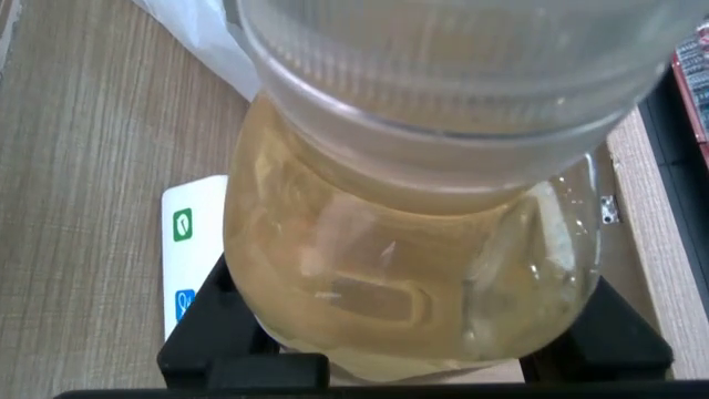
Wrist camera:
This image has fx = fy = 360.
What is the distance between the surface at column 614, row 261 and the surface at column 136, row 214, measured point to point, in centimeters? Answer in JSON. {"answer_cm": 34.5}
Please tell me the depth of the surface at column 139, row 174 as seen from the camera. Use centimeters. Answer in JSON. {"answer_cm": 21.6}
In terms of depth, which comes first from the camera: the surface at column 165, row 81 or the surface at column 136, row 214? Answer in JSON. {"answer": "surface at column 136, row 214"}
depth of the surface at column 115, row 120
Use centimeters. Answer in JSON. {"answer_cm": 21.2}
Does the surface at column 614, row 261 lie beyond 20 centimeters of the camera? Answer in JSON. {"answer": true}
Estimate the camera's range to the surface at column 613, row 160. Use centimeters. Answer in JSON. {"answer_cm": 28.5}
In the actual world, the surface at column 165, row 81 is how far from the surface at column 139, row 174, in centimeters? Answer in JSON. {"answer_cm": 7.0}
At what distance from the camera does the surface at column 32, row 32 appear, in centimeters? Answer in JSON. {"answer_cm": 18.7}
